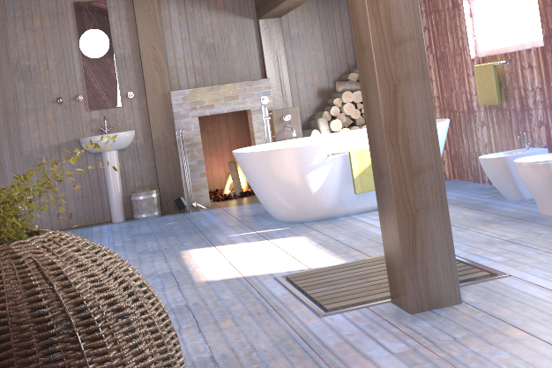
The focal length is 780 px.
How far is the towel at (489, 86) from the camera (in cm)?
680.4
